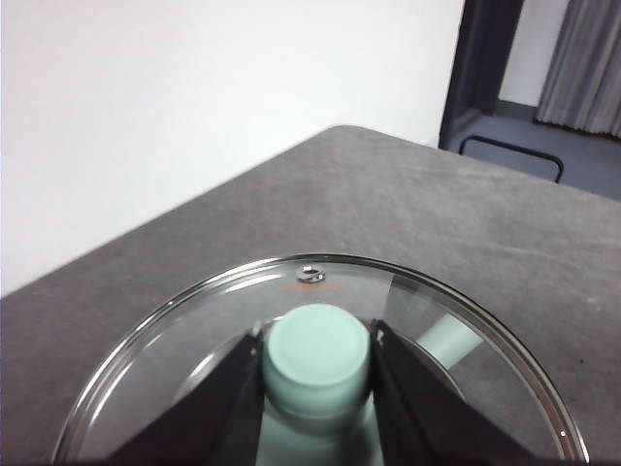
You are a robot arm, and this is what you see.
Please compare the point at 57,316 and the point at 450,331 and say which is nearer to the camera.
point at 450,331
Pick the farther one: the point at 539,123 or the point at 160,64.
point at 539,123
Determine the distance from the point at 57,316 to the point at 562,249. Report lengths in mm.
613
